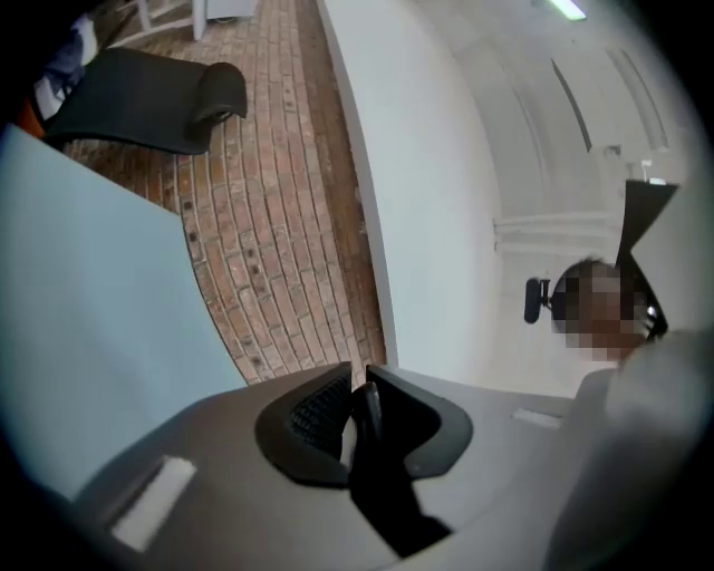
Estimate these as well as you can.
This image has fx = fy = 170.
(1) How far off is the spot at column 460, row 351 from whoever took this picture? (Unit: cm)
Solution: 116.2 centimetres
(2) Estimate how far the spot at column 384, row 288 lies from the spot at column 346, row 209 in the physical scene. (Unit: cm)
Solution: 37.4 centimetres
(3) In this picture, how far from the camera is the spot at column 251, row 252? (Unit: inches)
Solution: 20.6 inches
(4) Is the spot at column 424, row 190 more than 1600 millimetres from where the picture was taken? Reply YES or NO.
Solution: NO
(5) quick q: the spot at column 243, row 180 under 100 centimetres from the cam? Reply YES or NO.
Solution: YES
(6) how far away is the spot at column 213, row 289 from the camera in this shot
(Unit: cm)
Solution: 47.2 centimetres
